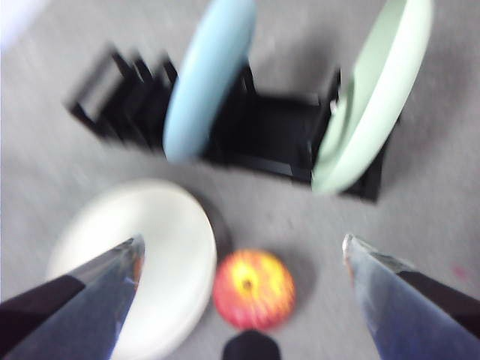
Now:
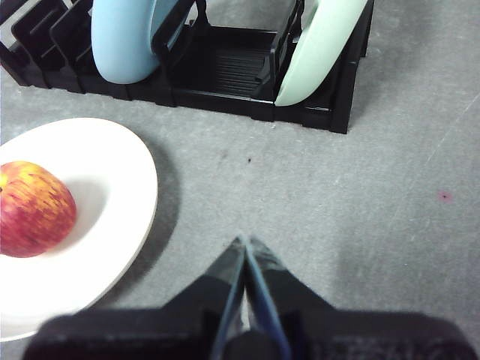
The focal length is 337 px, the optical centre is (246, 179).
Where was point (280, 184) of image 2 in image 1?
[316, 250]
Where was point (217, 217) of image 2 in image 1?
hidden
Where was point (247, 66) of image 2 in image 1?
[289, 130]
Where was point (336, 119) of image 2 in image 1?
[367, 191]
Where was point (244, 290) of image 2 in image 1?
on the gripper
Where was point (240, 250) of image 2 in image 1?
on the gripper
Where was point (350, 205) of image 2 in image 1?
hidden
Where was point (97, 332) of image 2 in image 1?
on the gripper
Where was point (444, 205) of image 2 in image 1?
[458, 282]
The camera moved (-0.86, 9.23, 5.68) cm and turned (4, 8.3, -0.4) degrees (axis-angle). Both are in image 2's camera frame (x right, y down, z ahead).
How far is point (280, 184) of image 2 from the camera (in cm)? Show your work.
Same point in image 1: (316, 250)
Lens distortion: small
With the camera's turn undone = (316, 250) rotated by (-4, -8.3, 0.4) degrees = (266, 274)
Parallax in y = 274 - 184 = 90 px
Pixels from centre = 274 - 179 = 95 px
Depth = (focal length · move down - pixels from centre · move ahead) / parallax = (337 · 9.23 - 95 · 5.68) / 90 = (3110.51 - 539.6) / 90 = 2570.91 / 90 = 28.6 cm
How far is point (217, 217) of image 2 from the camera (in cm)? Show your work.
Same point in image 1: hidden, so can't triangulate
Depth by eye ≈ 28.1 cm
